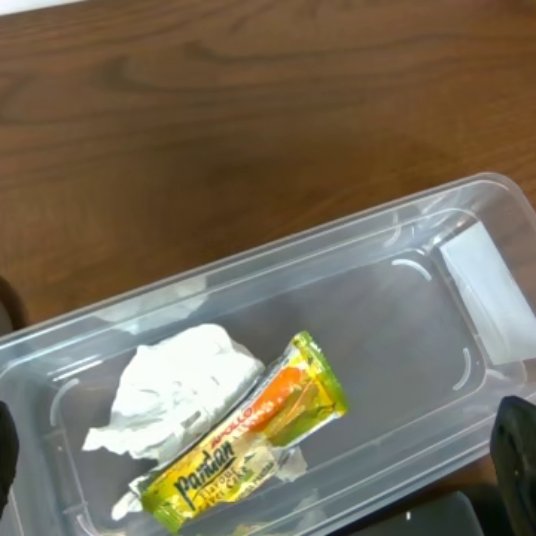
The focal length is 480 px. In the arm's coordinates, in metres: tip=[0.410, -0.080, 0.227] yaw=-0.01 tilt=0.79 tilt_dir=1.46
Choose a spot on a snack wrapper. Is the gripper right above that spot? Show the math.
Snack wrapper: pixel (297, 402)
Where the gripper would land: (211, 443)
Offset right in the picture ~ 0.049 m
Offset up in the picture ~ 0.022 m
Picture right, in the arm's axes = (cos(yaw), sin(yaw)) = (cos(-0.01), sin(-0.01)) = (1.000, -0.010)
Picture up, in the arm's axes = (-sin(yaw), cos(yaw)) = (0.010, 1.000)
Move = offset right * picture right + offset up * picture up = 0.049 * (1.000, -0.010) + 0.022 * (0.010, 1.000) = (0.049, 0.022) m
New position = tip + move = (0.410, -0.080) + (0.049, 0.022) = (0.459, -0.058) m
Distance to move = sqrt(0.049**2 + 0.022**2) = 0.054 m
Lined up (within 0.02 m)? 0.054 >= 0.02, so no
